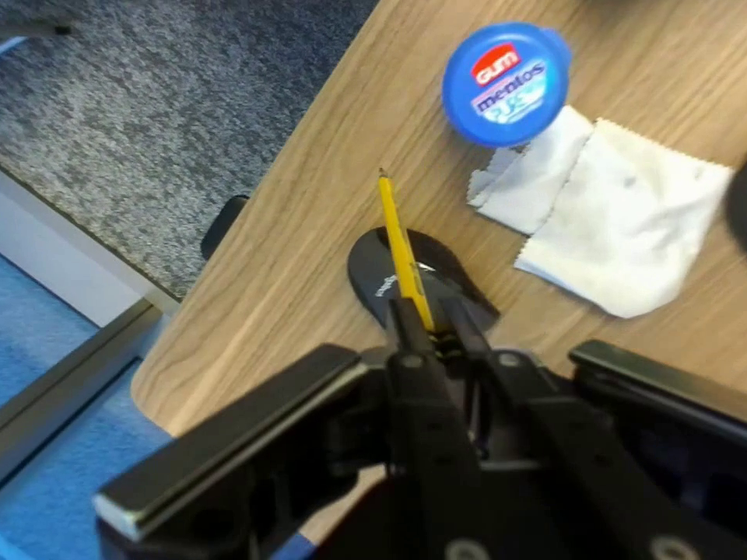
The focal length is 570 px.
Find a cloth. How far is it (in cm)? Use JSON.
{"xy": [614, 246], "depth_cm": 35.7}
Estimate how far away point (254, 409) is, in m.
0.103
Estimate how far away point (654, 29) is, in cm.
31.6
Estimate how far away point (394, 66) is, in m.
0.354
